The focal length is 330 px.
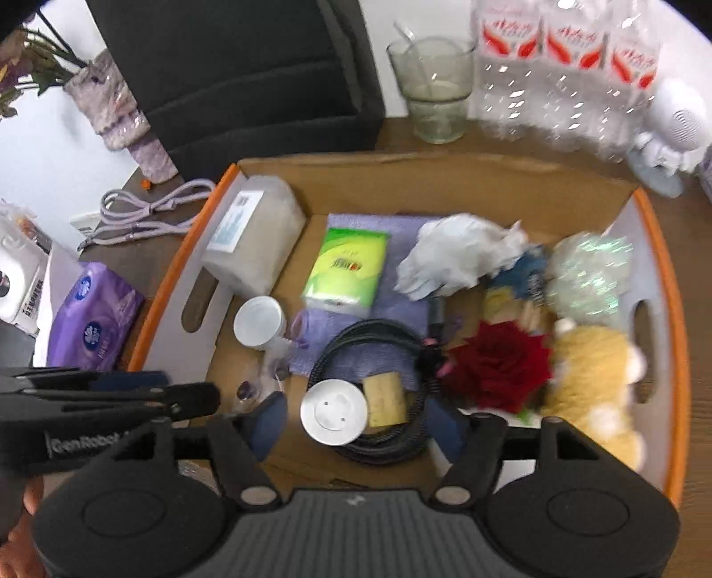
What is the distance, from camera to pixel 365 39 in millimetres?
243

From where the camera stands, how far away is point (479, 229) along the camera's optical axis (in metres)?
0.209

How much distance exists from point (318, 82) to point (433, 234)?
0.171 metres

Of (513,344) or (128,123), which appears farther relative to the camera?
(128,123)

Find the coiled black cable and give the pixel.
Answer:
(324,360)

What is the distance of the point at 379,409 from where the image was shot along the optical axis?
0.630 feet

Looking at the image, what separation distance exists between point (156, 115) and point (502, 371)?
0.421 m

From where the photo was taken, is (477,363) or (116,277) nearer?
(477,363)

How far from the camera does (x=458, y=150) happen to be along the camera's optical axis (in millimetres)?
308

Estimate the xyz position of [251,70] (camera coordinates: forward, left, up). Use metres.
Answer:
(0.226, 0.097, 0.228)

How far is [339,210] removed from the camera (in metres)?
0.273

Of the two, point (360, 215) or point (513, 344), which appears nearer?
point (513, 344)

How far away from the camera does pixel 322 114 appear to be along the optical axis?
0.874 ft

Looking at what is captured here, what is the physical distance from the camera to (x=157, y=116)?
0.276m

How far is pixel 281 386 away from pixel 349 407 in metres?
0.057

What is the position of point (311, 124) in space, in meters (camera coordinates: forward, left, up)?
(0.280, 0.045, 0.190)

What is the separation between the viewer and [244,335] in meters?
0.238

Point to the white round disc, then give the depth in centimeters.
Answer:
(334, 417), 19.1 centimeters

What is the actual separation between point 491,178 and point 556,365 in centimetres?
13.5
